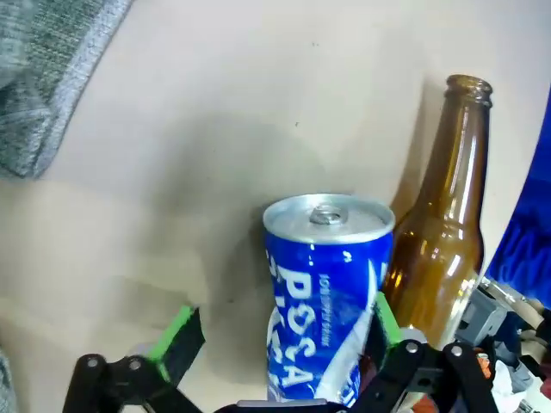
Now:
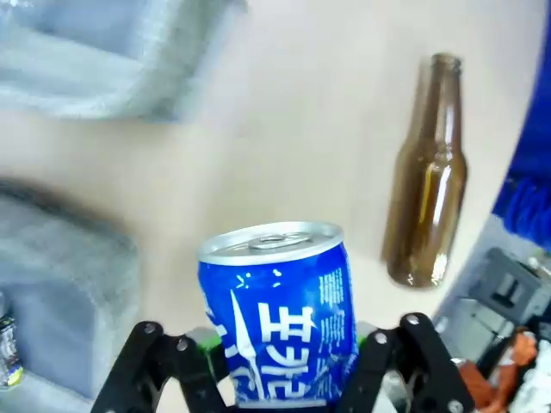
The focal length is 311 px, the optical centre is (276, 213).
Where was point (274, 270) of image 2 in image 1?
moved
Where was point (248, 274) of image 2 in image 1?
moved
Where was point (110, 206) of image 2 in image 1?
out of view
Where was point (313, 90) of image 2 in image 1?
[253, 120]
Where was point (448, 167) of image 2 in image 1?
[459, 252]
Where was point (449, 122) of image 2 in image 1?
[469, 183]
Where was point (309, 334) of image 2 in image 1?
moved
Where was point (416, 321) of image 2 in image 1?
on the gripper
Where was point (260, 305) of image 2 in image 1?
moved
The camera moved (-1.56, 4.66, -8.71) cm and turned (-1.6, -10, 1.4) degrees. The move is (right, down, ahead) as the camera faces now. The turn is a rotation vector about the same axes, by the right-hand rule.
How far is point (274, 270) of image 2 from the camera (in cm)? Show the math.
Same point in image 1: it moved, so can't triangulate
Depth by eye: about 8.4 cm
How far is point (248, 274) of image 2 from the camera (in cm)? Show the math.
Same point in image 1: it moved, so can't triangulate
Depth by eye: about 8.6 cm
